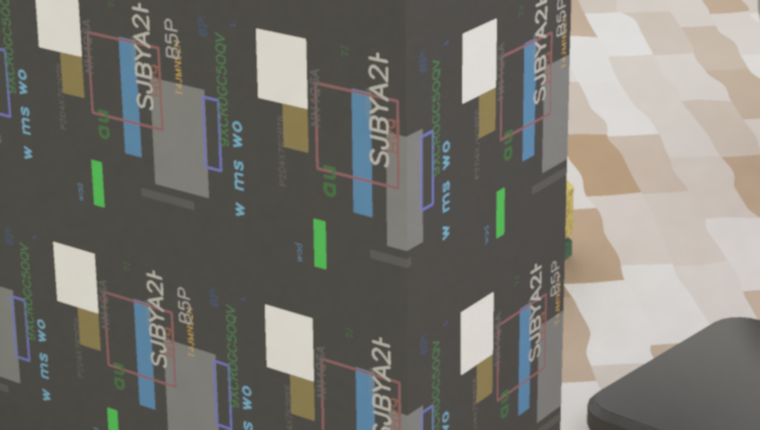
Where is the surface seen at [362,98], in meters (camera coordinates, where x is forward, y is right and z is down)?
(0.399, -0.003, -0.022)

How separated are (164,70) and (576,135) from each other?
33.5cm

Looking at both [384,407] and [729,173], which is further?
[729,173]

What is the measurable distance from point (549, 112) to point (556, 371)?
2.40 inches

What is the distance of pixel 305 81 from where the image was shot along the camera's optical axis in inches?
15.98

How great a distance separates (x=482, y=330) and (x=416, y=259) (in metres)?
0.034

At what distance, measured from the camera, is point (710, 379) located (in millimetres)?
550

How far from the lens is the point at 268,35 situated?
1.337 ft

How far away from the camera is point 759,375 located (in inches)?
21.73

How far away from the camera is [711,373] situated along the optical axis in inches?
21.80

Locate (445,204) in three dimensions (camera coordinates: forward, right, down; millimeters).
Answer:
(413, 13, -2)

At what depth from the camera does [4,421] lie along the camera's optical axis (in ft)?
1.609

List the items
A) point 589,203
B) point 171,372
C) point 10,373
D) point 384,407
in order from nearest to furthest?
point 384,407, point 171,372, point 10,373, point 589,203

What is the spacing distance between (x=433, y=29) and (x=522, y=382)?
0.304 feet

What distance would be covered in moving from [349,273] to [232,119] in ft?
0.124

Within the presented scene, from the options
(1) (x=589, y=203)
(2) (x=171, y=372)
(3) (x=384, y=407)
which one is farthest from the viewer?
(1) (x=589, y=203)

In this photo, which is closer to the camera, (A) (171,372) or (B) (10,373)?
(A) (171,372)

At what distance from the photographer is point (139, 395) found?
18.15 inches

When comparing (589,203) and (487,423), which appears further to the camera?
(589,203)

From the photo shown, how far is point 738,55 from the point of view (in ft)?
2.702

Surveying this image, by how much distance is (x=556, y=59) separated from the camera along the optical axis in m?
0.436

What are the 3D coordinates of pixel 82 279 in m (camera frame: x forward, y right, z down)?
(0.460, -0.063, 0.014)
